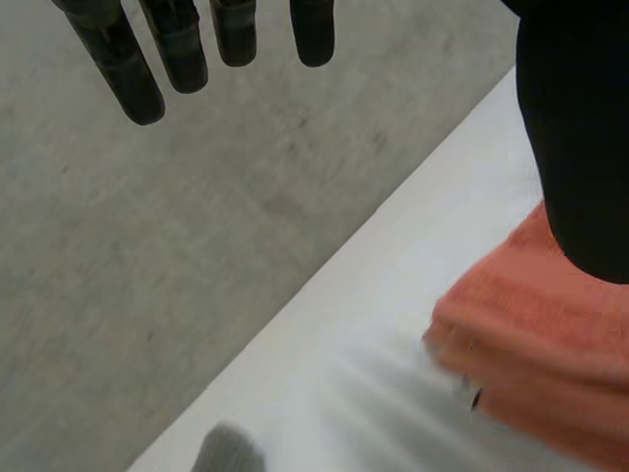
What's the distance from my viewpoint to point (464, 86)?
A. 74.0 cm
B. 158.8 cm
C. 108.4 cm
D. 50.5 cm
A
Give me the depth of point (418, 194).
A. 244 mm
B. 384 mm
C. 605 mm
C
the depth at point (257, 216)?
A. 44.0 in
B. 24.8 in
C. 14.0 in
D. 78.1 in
B
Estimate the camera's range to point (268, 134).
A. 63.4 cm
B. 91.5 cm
A
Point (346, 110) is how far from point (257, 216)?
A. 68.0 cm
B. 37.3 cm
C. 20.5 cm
C
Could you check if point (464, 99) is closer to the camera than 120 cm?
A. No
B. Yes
B
